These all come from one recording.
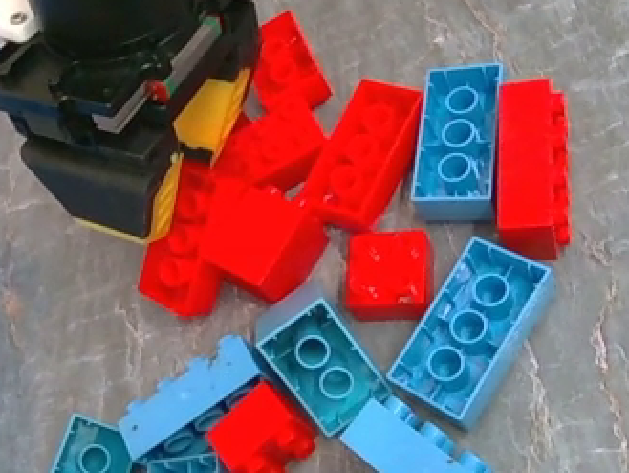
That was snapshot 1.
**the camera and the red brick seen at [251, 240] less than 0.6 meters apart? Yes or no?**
Yes

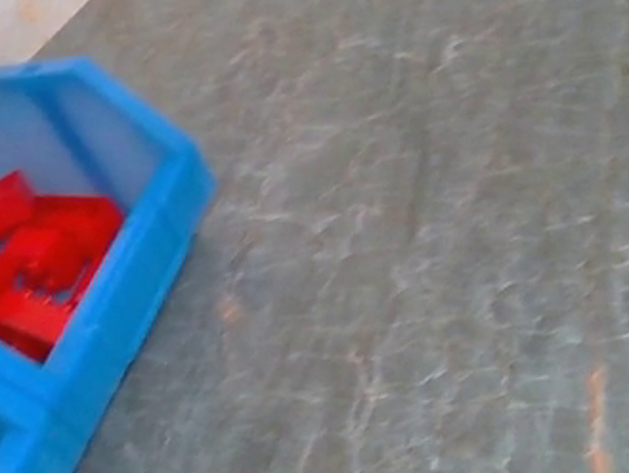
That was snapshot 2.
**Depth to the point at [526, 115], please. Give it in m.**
~0.398 meters

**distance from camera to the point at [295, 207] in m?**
~0.406 meters

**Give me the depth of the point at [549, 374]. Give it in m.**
~0.300 meters

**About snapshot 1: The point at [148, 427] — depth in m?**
~0.296 meters

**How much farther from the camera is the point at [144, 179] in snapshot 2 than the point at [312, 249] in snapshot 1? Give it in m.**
0.059 meters

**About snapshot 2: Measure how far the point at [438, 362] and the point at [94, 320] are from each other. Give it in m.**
~0.147 meters

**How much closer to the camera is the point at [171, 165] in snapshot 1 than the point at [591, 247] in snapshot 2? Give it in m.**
0.050 meters

